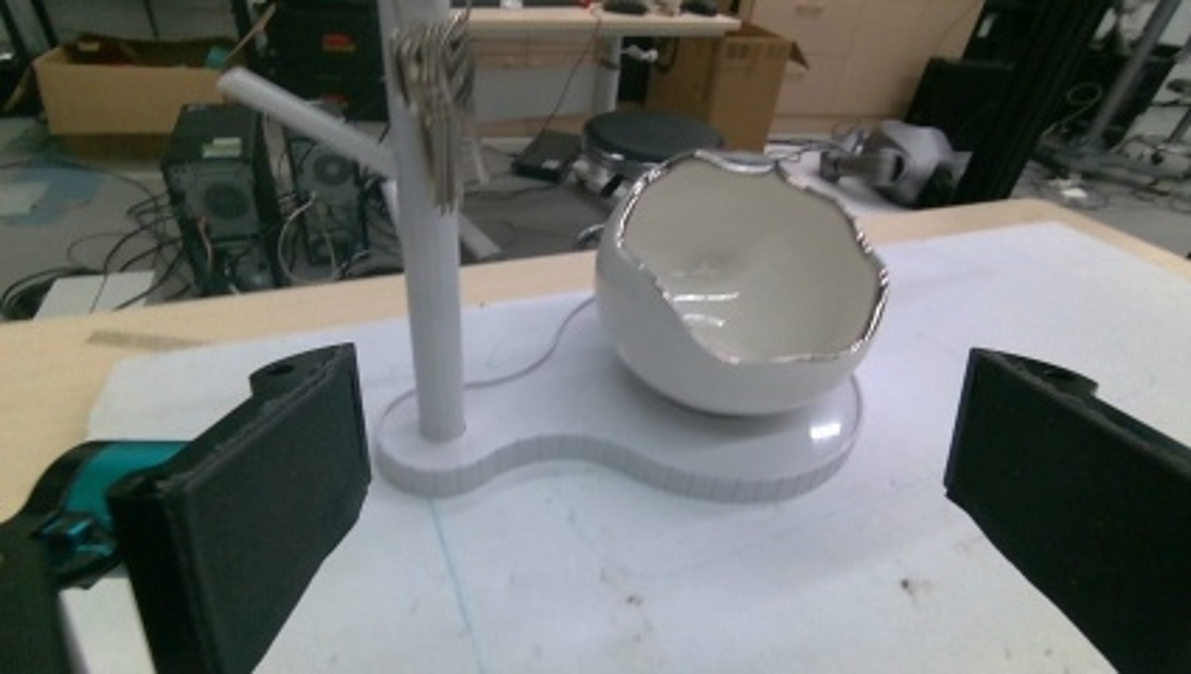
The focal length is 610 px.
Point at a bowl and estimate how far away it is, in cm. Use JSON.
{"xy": [742, 276], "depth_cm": 34.1}
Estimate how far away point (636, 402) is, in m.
0.304
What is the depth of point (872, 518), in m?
0.277
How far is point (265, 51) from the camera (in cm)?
236.7
